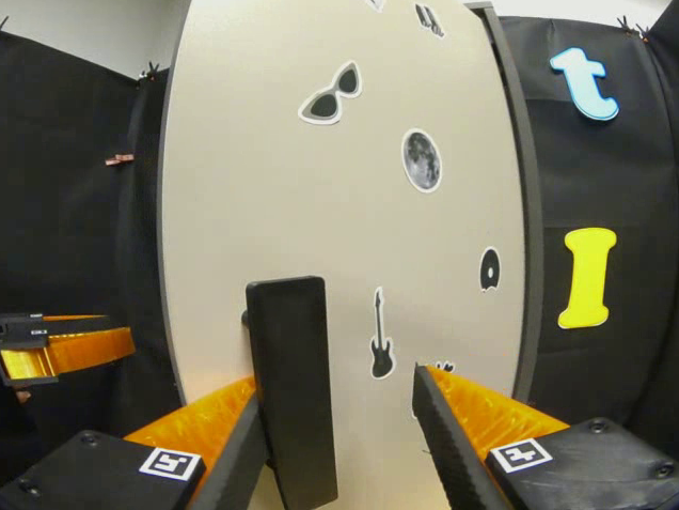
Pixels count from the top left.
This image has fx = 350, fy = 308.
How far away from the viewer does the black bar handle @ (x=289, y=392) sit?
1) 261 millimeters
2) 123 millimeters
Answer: 2)
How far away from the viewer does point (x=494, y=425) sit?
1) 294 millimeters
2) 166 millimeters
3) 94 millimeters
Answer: 3)
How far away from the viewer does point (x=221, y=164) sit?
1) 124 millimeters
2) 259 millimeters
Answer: 1)
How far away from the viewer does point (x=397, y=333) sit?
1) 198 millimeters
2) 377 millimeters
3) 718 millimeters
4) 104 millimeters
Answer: 1)
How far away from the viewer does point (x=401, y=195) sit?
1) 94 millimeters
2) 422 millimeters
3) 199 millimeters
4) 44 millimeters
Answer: 3)
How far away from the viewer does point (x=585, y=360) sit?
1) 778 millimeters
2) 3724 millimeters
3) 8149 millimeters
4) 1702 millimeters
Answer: 1)
